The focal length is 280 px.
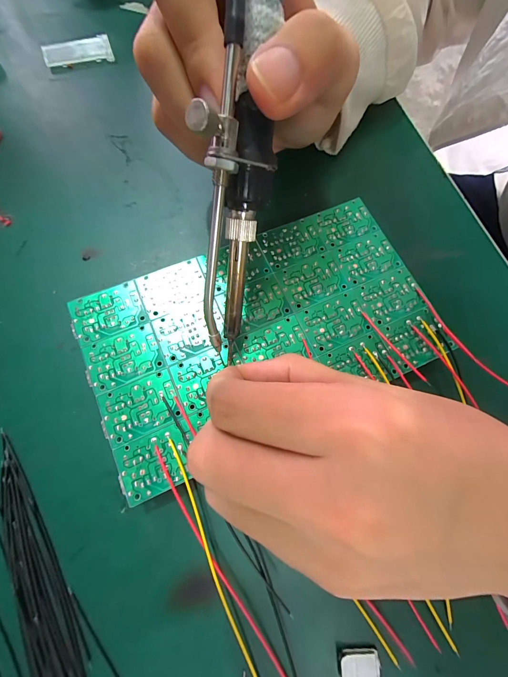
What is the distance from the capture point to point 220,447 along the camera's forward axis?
8.4cm

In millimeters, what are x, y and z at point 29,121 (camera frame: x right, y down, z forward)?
(-156, -151, 195)

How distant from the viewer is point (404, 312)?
15.0cm

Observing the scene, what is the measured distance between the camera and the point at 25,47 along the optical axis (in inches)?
8.23

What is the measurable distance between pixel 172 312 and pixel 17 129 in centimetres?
18.0

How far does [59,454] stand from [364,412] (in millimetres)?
143

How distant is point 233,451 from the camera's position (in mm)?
81

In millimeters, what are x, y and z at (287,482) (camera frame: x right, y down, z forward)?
(9, 37, 71)

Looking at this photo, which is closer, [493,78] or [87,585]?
[87,585]

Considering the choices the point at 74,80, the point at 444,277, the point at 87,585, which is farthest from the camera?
the point at 74,80

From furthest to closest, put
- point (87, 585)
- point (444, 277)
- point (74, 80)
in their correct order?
point (74, 80) → point (444, 277) → point (87, 585)

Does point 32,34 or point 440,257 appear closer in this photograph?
point 440,257

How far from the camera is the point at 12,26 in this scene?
0.705 ft

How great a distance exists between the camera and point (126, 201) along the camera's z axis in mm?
180

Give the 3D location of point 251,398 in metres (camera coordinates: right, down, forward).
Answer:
(-0.001, 0.018, 0.084)

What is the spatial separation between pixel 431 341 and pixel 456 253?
7.6 centimetres

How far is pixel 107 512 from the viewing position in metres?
0.130

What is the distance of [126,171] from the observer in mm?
185

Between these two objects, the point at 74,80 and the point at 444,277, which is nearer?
the point at 444,277

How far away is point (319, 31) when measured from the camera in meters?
0.081

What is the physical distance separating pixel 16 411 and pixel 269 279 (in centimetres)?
14.5

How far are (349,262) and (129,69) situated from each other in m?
0.222

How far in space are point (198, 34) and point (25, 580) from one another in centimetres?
21.1
